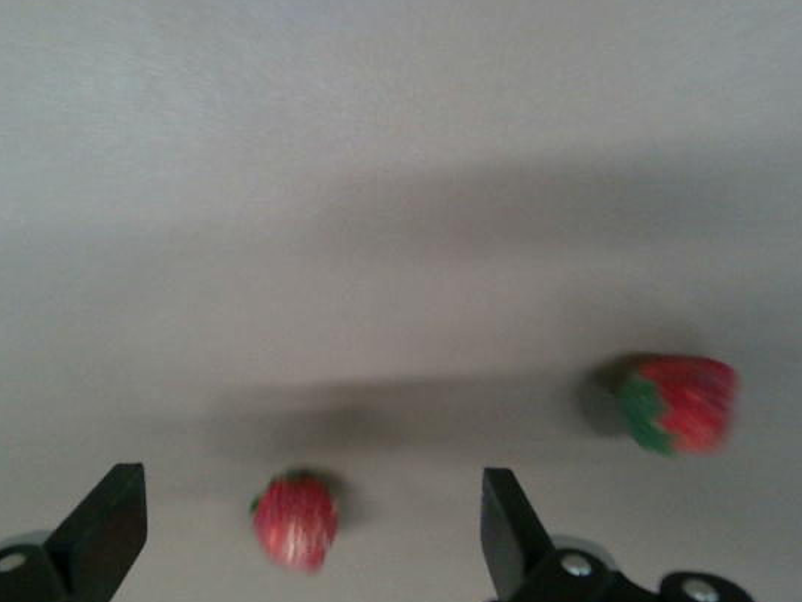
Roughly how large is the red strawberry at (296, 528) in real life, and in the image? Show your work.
Actual size ≈ 3.5 cm
Edges: (296, 471), (296, 568)
Apparent size = 568 - 471 = 97 px
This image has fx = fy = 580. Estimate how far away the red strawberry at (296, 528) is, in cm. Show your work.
Depth = focal length × actual size / apparent size = 580 × 3.5 / 97 = 20.9 cm
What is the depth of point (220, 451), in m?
0.230
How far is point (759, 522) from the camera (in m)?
0.217
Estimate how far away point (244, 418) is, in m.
0.226
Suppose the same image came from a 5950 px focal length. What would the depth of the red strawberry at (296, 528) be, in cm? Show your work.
Depth = focal length × actual size / apparent size = 5950 × 3.5 / 97 = 214.7 cm
